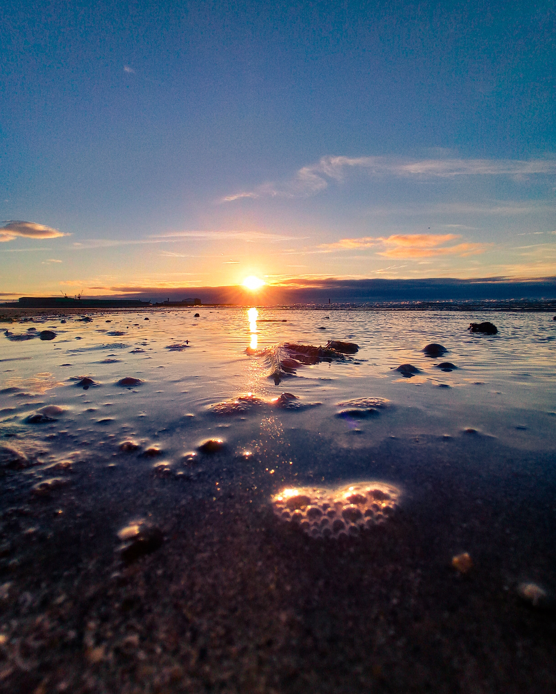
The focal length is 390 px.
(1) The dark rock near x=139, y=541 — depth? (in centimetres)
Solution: ~12.9 centimetres
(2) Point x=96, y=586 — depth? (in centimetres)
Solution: ~11.3 centimetres
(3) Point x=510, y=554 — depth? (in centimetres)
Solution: ~12.3 centimetres
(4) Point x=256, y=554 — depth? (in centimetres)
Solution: ~12.5 centimetres
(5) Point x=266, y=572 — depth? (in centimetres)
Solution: ~11.8 centimetres
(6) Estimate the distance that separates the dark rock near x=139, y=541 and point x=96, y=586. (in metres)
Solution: ~0.018 metres
